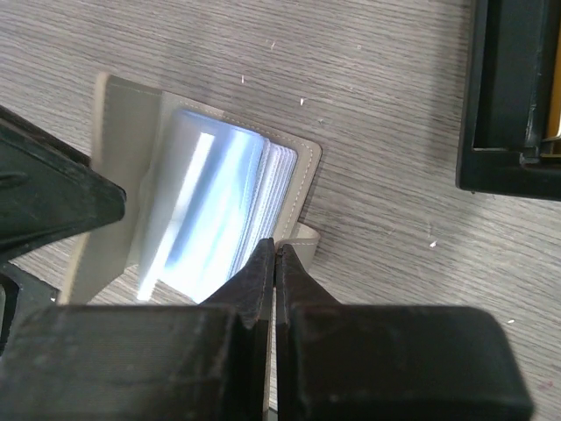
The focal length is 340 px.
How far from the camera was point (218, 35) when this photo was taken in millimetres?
181

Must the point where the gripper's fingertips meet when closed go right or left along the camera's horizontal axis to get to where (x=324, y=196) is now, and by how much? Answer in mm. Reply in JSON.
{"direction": "right", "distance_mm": 25}

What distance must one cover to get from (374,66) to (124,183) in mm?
134

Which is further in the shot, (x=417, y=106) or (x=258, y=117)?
(x=258, y=117)

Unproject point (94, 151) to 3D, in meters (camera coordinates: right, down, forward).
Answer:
(-0.079, -0.025, 0.143)

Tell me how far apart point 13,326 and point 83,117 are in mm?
175

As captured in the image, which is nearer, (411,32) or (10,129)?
(10,129)

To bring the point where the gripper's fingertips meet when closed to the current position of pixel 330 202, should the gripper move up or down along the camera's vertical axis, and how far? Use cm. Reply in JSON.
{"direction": "up", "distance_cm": 2.2}

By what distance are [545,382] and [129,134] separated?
8.89 inches

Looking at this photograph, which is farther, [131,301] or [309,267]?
[131,301]

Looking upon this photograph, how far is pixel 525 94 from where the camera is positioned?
0.106 meters

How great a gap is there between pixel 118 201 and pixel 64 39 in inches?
5.95

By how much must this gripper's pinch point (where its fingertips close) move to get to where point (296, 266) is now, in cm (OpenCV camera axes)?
(0.8, 0.1, -3.6)

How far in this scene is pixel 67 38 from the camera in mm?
210

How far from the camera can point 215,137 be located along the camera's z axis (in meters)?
0.178

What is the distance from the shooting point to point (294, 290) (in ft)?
0.299

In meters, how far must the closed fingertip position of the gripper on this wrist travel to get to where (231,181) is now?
0.049

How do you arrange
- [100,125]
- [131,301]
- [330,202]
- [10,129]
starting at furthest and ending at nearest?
[131,301] → [330,202] → [100,125] → [10,129]

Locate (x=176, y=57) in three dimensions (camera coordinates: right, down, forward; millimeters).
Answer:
(-58, -85, 190)

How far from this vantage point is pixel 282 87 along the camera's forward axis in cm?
17.4

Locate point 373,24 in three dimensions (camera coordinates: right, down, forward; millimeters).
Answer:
(42, -86, 157)

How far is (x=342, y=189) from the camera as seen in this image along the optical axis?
0.172 meters

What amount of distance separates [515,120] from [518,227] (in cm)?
6.3

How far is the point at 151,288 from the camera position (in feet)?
0.697

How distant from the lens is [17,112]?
23.1cm

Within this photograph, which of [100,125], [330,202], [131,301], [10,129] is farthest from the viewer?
[131,301]

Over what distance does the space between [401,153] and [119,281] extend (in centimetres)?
19.0
